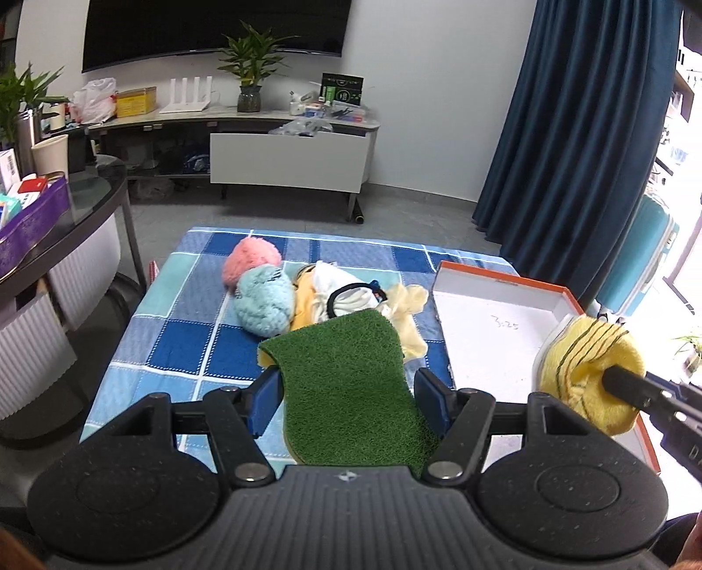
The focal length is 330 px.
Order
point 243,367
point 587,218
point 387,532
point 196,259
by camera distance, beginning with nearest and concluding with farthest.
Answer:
point 387,532
point 243,367
point 196,259
point 587,218

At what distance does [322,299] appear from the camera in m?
0.338

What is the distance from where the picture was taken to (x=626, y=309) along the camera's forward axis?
3.555 ft

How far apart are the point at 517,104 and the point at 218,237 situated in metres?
1.528

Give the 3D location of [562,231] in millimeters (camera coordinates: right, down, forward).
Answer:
(829, -268, 1063)

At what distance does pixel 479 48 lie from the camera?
1184 millimetres

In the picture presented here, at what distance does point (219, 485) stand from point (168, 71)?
1.783m

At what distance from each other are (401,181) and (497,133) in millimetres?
620

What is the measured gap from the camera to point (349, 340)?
15.4 cm

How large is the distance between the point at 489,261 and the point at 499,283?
142 millimetres

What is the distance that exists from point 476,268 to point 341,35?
4.454 ft

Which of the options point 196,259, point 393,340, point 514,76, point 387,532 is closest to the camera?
point 387,532

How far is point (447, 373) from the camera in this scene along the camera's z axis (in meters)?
0.337

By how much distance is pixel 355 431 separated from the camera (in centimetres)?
13.2

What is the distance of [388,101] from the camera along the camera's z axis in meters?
1.394

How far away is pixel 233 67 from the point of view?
105.9 cm

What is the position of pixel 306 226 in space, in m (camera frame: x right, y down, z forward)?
(-0.185, -0.312, 1.350)

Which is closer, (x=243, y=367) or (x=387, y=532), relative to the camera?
(x=387, y=532)

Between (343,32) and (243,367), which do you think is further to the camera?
(343,32)

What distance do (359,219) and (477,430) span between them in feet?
4.677

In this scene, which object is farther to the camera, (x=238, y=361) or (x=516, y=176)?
(x=516, y=176)

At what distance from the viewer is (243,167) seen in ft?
3.699

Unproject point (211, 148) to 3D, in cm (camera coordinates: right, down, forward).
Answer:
(-51.7, -56.4, 105.0)
